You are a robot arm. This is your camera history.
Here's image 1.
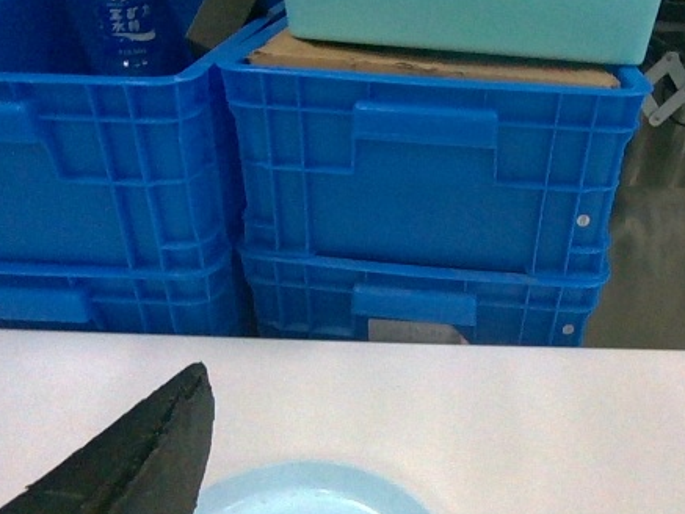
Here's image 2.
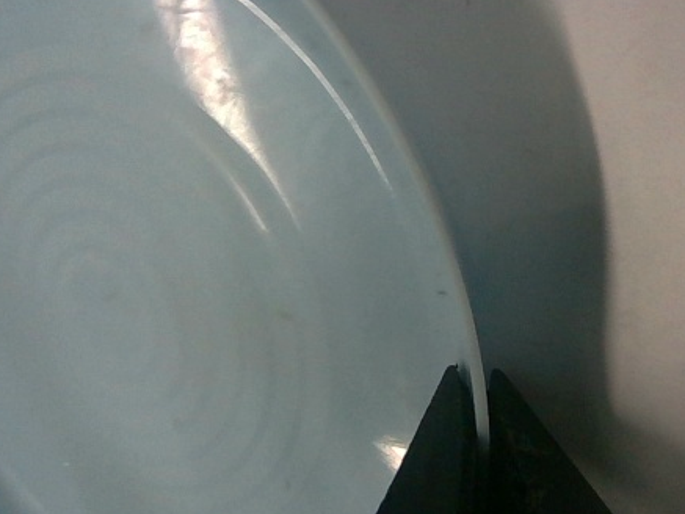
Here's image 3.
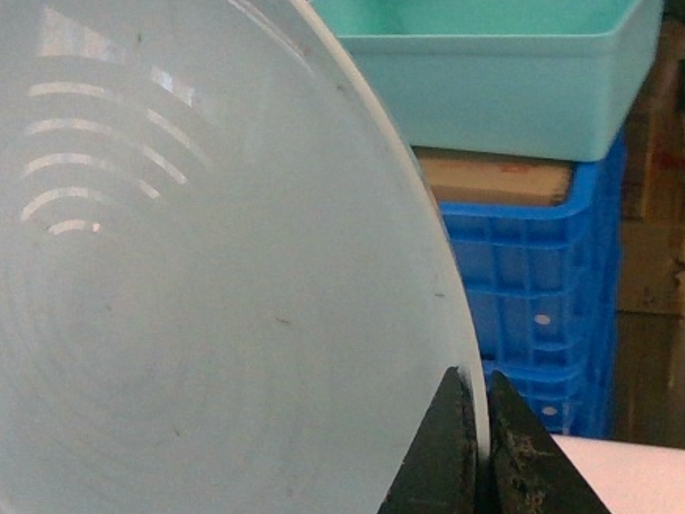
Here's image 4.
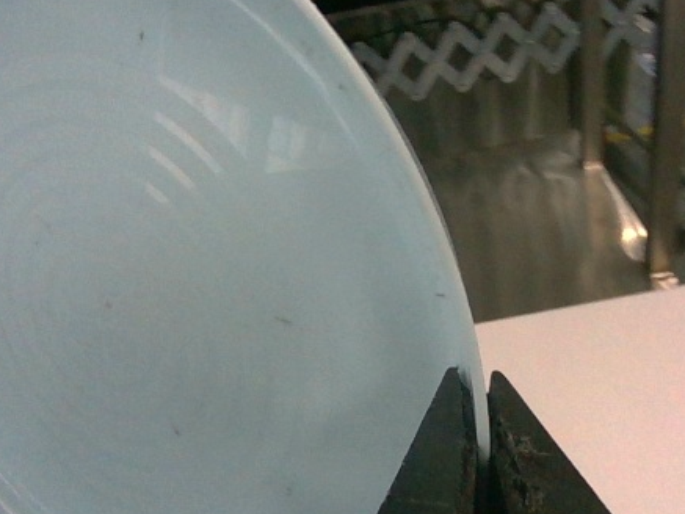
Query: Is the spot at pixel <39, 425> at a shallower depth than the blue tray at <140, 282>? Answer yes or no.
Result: no
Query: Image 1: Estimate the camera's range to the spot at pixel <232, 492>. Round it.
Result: The spot at pixel <232, 492> sits about 38cm away.
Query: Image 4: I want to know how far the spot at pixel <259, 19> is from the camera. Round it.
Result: Roughly 10cm.
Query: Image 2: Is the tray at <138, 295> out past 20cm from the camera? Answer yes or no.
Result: no
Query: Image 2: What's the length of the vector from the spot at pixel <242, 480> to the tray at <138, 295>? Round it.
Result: Close to 4cm.
